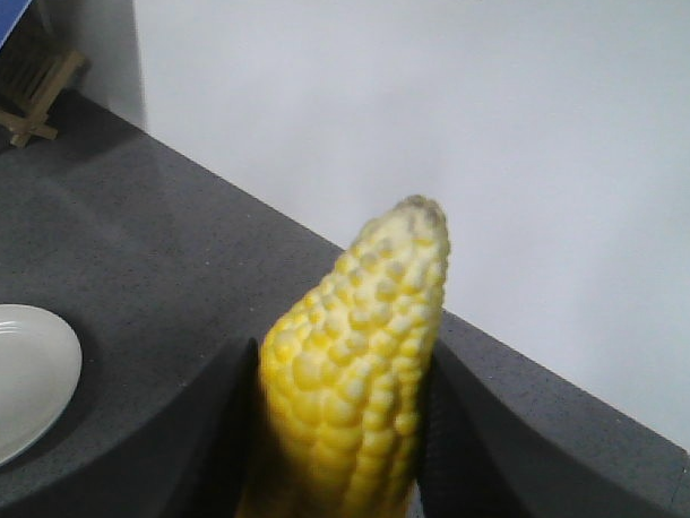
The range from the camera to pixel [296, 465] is 0.100 m.
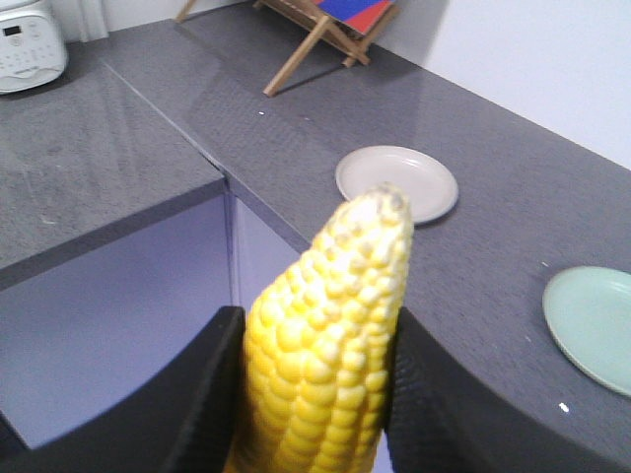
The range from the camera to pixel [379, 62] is 1.197 m.
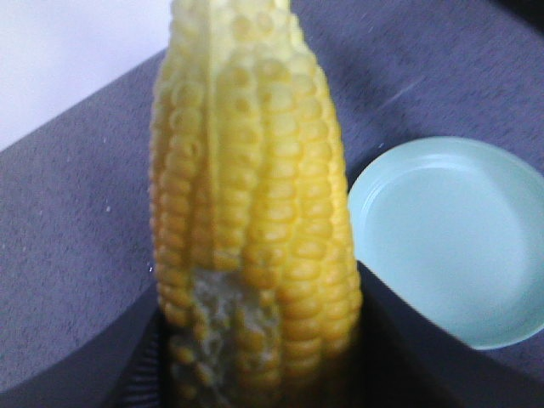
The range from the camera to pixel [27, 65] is 0.457 m.
